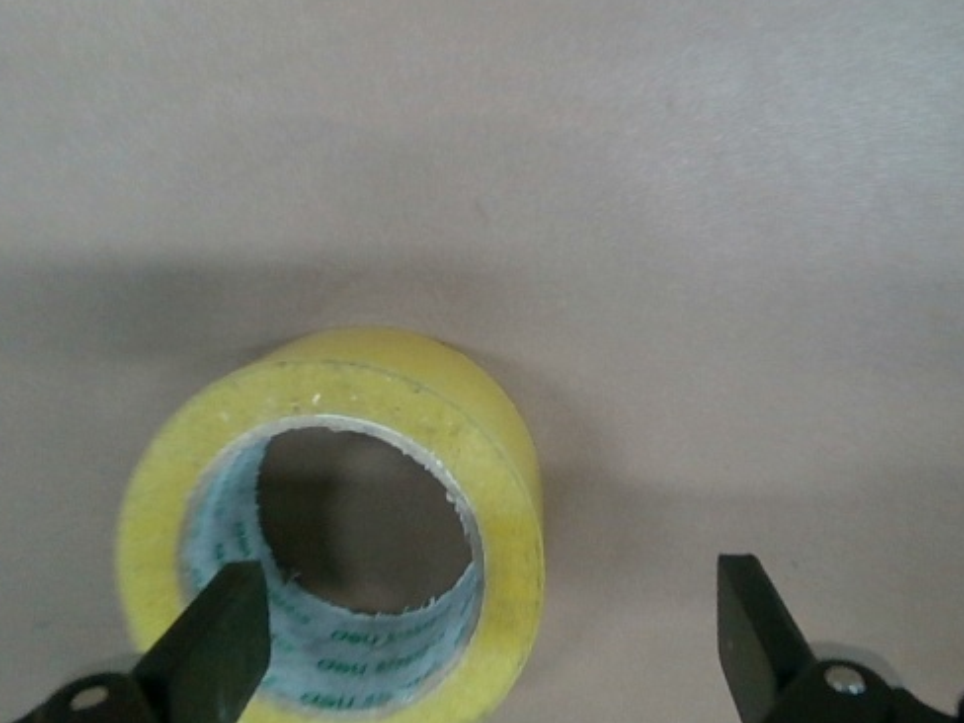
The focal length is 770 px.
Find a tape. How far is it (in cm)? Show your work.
Pixel: (362, 686)
Opposite edges: (117, 546), (542, 546)
Span in the image = 542 - 117 = 425 px
True span ≈ 10.3 cm
Distance = focal length · true span / span in the image = 770 · 10.3 / 425 = 18.7 cm
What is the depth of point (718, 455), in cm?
23.4
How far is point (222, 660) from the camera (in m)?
0.128
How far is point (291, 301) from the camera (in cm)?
22.8
